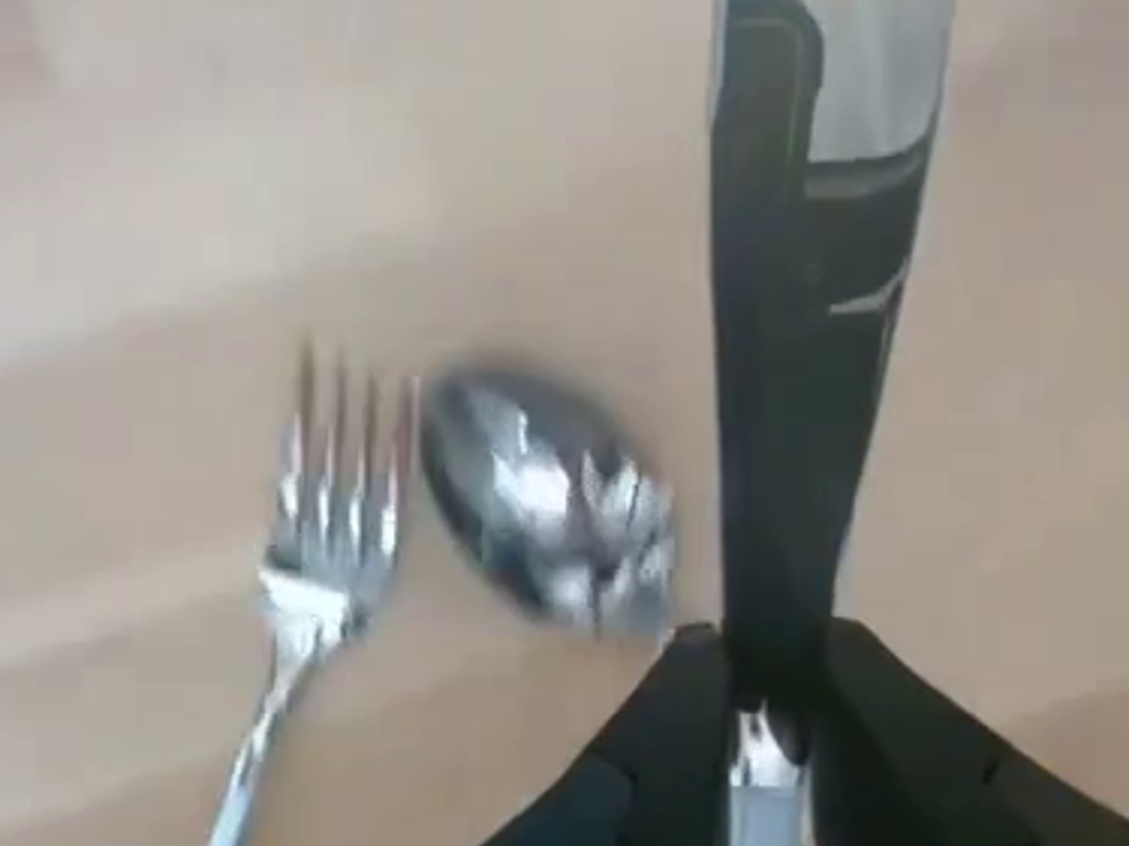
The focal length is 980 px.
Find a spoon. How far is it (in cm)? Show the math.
Pixel: (552, 501)
Edge pixels: (547, 380), (547, 621)
Apparent span = 621 - 380 = 241 px
Physical span: about 4.9 cm
Depth = focal length * physical span / apparent span = 980 * 4.9 / 241 = 19.9 cm
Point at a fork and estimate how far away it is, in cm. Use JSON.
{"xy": [338, 504], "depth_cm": 20.2}
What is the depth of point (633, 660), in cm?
21.2
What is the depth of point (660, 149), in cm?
20.6
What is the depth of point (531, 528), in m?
0.19
